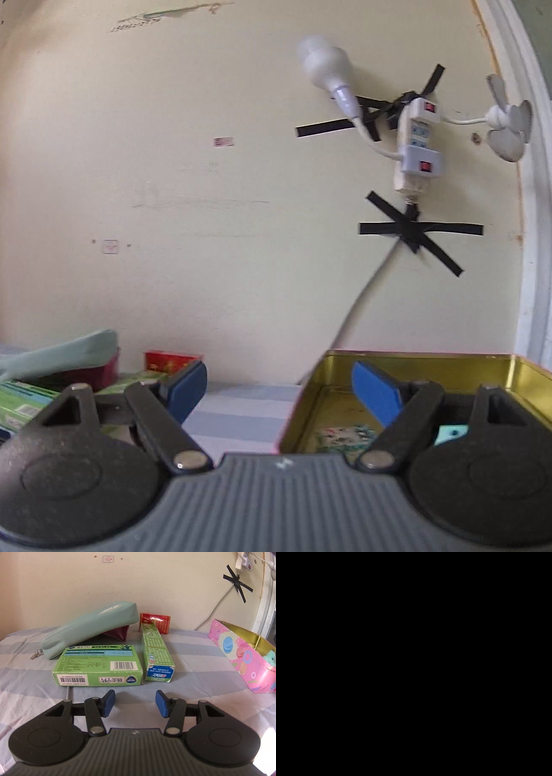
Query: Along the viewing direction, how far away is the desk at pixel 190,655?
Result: About 0.266 m
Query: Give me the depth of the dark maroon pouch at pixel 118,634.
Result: About 0.283 m
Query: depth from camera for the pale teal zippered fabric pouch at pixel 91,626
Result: About 0.218 m
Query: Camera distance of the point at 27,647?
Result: About 0.246 m
